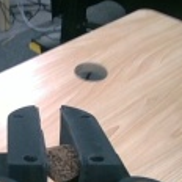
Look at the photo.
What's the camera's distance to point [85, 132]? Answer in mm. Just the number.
94
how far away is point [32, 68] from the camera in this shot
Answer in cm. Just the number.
51.8
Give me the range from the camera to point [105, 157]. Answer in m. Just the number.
0.082
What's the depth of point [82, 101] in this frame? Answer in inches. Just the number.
18.5
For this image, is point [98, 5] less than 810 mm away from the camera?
No.
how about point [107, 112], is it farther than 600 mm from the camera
No.
